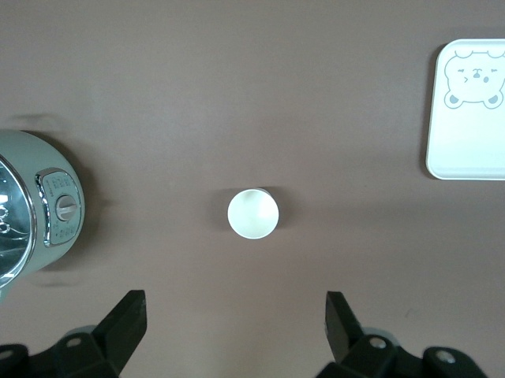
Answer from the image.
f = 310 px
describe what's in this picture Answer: a robot gripper's black fingers are over a plain greyish surface with a round white object in the middle, a pale green appliance with a knob on the left and a white bear-face panel on the right.
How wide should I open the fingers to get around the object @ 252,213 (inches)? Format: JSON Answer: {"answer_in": 3.1}
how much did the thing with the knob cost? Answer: can't tell from the photo
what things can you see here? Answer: a toy-like appliance with a knob, a round white object, a white panel with a bear face and two black gripper fingers.
